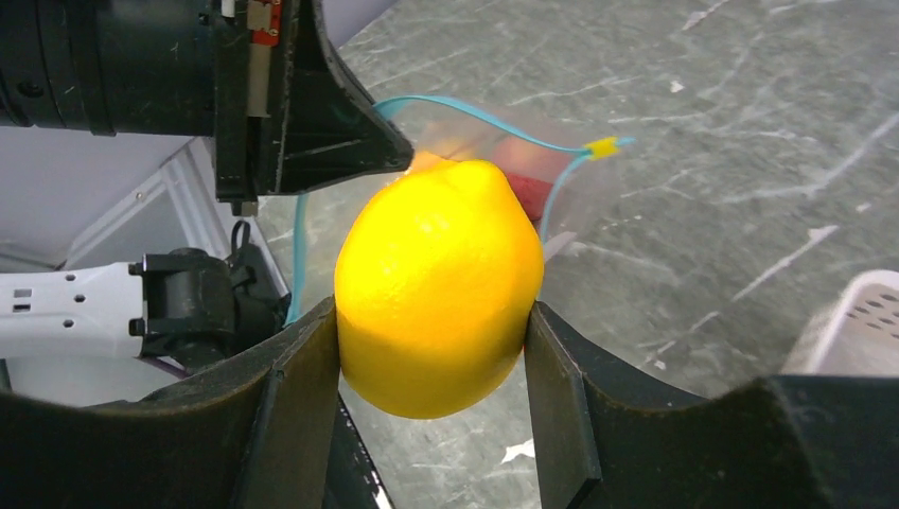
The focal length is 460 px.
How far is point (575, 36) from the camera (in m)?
0.48
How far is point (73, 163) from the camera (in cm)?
55.4
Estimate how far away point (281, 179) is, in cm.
21.0
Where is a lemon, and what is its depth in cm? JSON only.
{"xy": [438, 270], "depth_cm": 12.0}
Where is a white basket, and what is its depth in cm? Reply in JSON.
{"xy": [847, 345], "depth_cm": 33.4}
